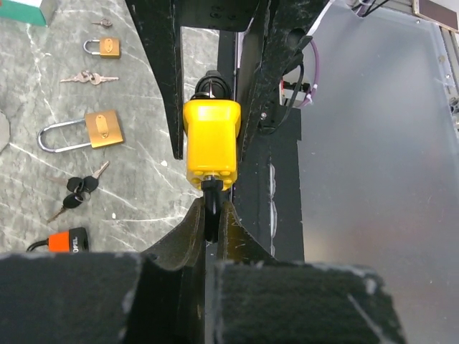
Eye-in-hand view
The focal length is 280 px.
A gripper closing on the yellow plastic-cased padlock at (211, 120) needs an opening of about 2 cm.
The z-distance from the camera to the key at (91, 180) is 40 cm.
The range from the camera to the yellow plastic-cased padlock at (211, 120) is 13 cm.
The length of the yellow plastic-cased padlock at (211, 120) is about 4 cm.
